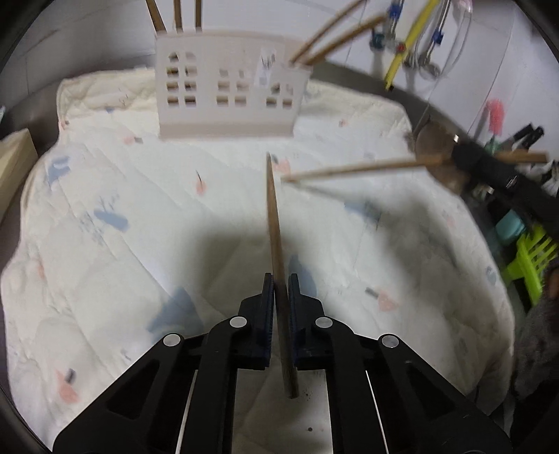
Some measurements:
distance camera the spot at column 407, row 188

11.4 inches

Which is farther out, the spot at column 262, row 319 or the spot at column 429, row 285?

The spot at column 429, row 285

Which is nearer to the camera, would you say: the spot at column 117, row 195 or the spot at column 428, row 197?

The spot at column 117, row 195

From where the camera sits, does the spot at column 175, row 216 lie nearer than the spot at column 250, row 320?

No

Give the 3D distance separating the spot at column 262, row 319 and the spot at column 428, row 197.

13.2 inches

